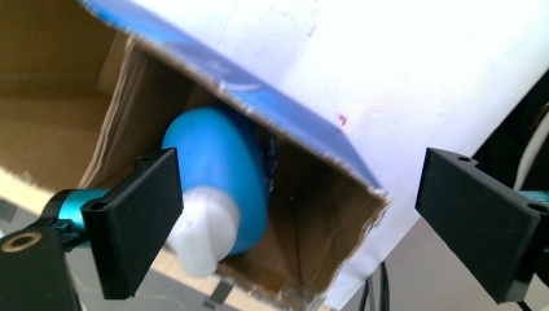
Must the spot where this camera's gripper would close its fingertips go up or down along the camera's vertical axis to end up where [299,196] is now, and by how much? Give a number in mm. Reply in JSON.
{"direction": "down", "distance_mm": 37}

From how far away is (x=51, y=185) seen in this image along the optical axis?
0.153 meters

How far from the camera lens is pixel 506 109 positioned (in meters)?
0.292

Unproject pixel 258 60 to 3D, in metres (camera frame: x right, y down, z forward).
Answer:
(-0.017, -0.097, 0.285)

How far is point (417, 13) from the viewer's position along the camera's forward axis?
267 mm

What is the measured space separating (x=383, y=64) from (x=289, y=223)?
0.604 feet

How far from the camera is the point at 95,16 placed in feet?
0.830

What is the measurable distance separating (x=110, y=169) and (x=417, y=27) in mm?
291

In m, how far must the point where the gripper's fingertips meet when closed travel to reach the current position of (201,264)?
0.056

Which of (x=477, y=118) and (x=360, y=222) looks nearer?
(x=360, y=222)

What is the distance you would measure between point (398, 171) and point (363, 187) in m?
0.159

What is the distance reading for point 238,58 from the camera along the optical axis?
0.935ft

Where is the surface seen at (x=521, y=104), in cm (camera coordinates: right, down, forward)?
(28.2, -5.9, 31.9)

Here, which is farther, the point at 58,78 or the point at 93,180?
the point at 58,78

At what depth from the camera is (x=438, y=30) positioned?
271 mm

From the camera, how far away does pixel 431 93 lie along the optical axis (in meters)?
0.290

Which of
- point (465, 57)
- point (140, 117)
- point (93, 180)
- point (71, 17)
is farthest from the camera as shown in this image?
point (465, 57)

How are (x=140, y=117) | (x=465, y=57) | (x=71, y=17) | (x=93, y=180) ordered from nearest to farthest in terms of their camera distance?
(x=93, y=180) < (x=140, y=117) < (x=71, y=17) < (x=465, y=57)

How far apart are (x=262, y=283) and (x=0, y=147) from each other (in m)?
0.171

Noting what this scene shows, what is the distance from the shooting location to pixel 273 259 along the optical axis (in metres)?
0.203

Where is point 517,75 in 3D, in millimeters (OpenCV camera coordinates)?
(245, -81, 282)

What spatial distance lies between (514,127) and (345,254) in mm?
317

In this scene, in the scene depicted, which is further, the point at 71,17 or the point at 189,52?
the point at 71,17

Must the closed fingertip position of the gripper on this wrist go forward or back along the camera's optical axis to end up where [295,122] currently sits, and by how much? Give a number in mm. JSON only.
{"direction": "forward", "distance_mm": 60}

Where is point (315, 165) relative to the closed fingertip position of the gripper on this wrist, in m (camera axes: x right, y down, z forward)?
(0.036, 0.003, 0.201)

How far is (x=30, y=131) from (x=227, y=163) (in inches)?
5.63

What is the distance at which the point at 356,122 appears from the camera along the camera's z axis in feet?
0.989
